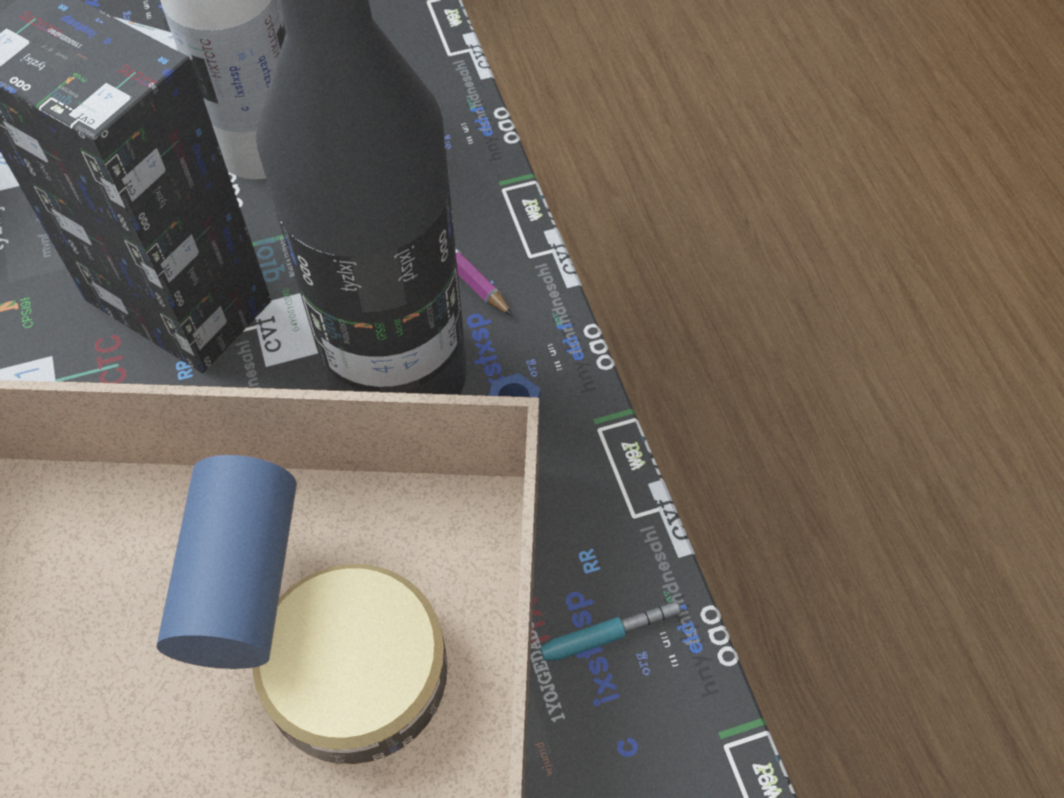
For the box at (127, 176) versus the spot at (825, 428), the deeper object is the spot at (825, 428).
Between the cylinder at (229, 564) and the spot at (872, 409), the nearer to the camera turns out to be the cylinder at (229, 564).
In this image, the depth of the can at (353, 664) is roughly 51.1 centimeters.
